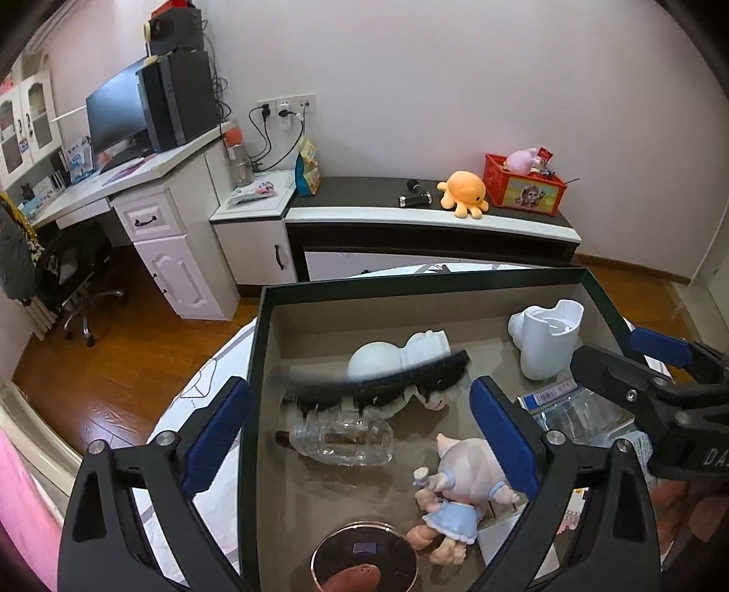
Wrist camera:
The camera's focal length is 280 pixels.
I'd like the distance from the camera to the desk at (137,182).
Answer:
Around 62.3 centimetres.
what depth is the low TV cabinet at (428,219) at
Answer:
Around 90.2 centimetres.
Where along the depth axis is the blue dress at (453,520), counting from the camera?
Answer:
Around 10.5 centimetres.
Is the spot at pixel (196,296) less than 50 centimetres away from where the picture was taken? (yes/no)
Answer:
No.
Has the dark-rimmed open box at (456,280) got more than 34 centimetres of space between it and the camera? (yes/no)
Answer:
No.
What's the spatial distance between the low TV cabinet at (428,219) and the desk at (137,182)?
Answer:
Around 98.1 centimetres.
